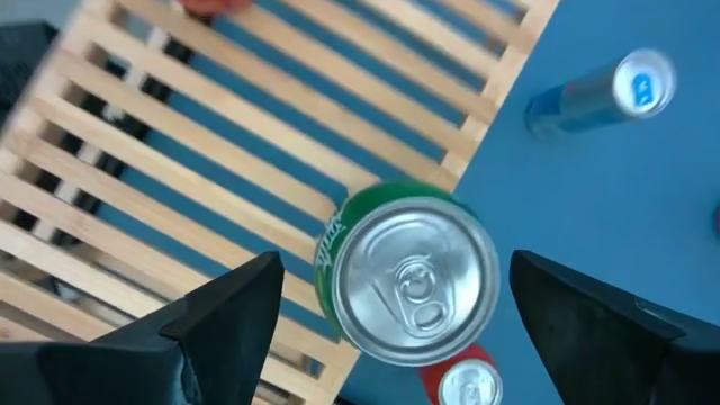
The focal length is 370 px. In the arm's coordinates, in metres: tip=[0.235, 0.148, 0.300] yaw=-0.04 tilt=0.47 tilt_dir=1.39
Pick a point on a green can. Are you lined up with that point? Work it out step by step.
Green can: pixel (408, 271)
Spot straight below the gripper: (387, 266)
Error right in the picture ≈ 0.008 m
Error up in the picture ≈ -0.003 m
Picture right, in the arm's axes = (cos(yaw), sin(yaw)) = (cos(-0.04), sin(-0.04)) = (0.999, -0.040)
Picture up, in the arm's axes = (-sin(yaw), cos(yaw)) = (0.040, 0.999)
Move = error right * picture right + error up * picture up = 0.008 * (0.999, -0.040) + (-0.003) * (0.040, 0.999) = (0.008, -0.003) m
New position = tip + move = (0.235, 0.148) + (0.008, -0.003) = (0.243, 0.145) m
Distance to move = sqrt(0.008^2 + (-0.003)^2) = 0.009 m
Lined up (within 0.02 m)? 0.009 < 0.02, so yes
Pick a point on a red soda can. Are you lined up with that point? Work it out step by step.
Red soda can: pixel (461, 380)
Spot straight below the gripper: (387, 266)
Error right in the picture ≈ 0.081 m
Error up in the picture ≈ -0.101 m
Picture right, in the arm's axes = (cos(yaw), sin(yaw)) = (cos(-0.04), sin(-0.04)) = (0.999, -0.040)
Picture up, in the arm's axes = (-sin(yaw), cos(yaw)) = (0.040, 0.999)
Move = error right * picture right + error up * picture up = 0.081 * (0.999, -0.040) + (-0.101) * (0.040, 0.999) = (0.077, -0.104) m
New position = tip + move = (0.235, 0.148) + (0.077, -0.104) = (0.312, 0.044) m
Distance to move = sqrt(0.077^2 + (-0.104)^2) = 0.129 m
Lined up (within 0.02 m)? 0.129 >= 0.02, so no
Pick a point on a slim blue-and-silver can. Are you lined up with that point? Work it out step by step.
Slim blue-and-silver can: pixel (623, 91)
Spot straight below the gripper: (387, 266)
Error right in the picture ≈ 0.207 m
Error up in the picture ≈ 0.129 m
Picture right, in the arm's axes = (cos(yaw), sin(yaw)) = (cos(-0.04), sin(-0.04)) = (0.999, -0.040)
Picture up, in the arm's axes = (-sin(yaw), cos(yaw)) = (0.040, 0.999)
Move = error right * picture right + error up * picture up = 0.207 * (0.999, -0.040) + 0.129 * (0.040, 0.999) = (0.212, 0.121) m
New position = tip + move = (0.235, 0.148) + (0.212, 0.121) = (0.447, 0.269) m
Distance to move = sqrt(0.212^2 + 0.121^2) = 0.244 m
Lined up (within 0.02 m)? 0.244 >= 0.02, so no
